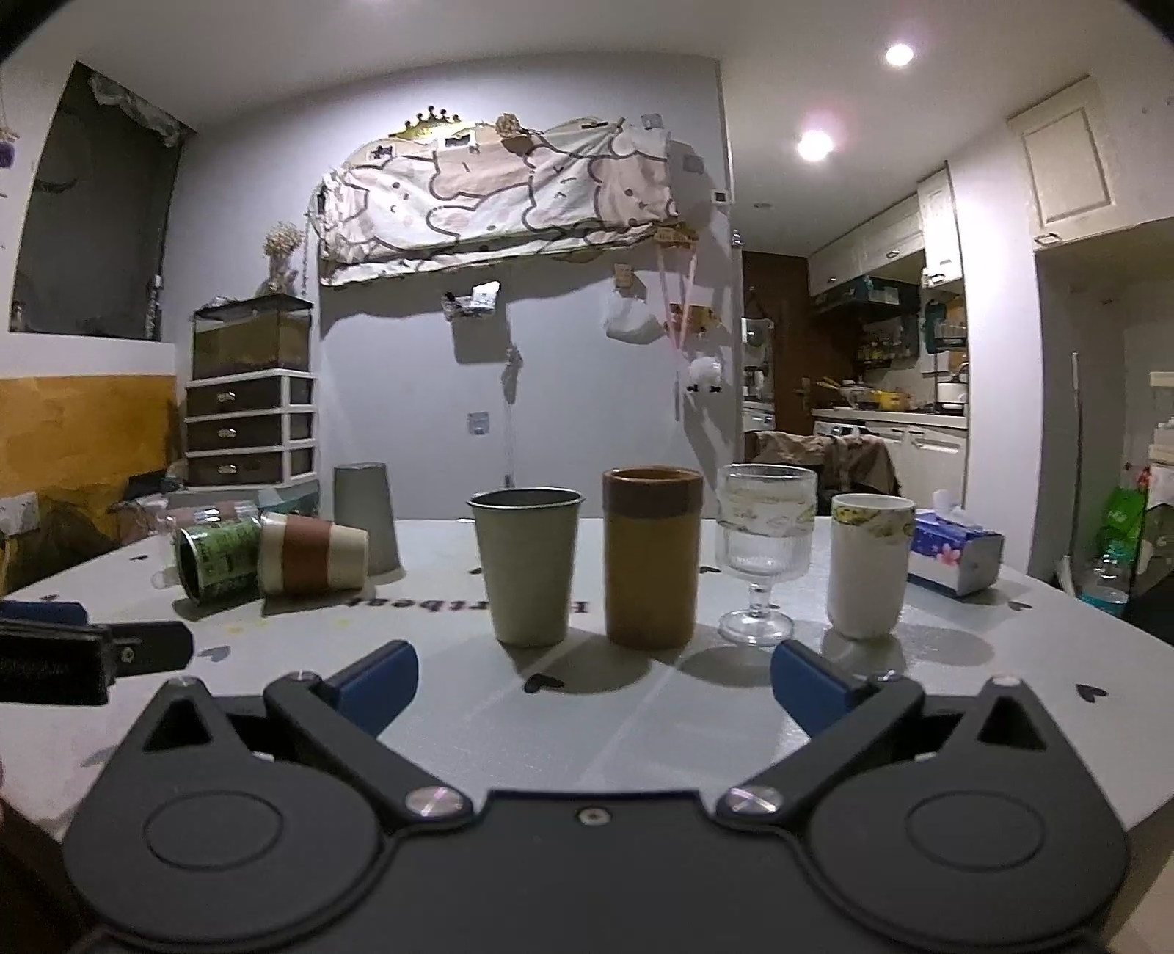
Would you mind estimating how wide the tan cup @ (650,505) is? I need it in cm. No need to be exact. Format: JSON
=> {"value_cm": 7}
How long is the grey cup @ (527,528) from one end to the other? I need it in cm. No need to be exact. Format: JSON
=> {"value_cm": 12}
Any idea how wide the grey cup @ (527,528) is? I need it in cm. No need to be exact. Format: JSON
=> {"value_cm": 6}
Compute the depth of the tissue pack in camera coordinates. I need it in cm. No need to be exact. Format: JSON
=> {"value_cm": 42}
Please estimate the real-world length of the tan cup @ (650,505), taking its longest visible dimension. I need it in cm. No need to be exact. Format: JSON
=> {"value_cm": 14}
